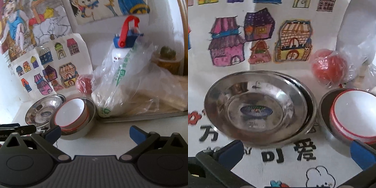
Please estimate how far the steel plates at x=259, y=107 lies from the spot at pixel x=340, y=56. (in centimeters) 18.7 centimetres
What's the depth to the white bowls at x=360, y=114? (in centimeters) 23.4 centimetres
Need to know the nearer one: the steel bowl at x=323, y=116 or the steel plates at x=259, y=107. the steel bowl
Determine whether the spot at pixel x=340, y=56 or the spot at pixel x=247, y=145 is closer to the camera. the spot at pixel x=247, y=145
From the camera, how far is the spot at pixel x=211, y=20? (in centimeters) 28.3 centimetres
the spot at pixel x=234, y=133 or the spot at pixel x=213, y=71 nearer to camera the spot at pixel x=234, y=133
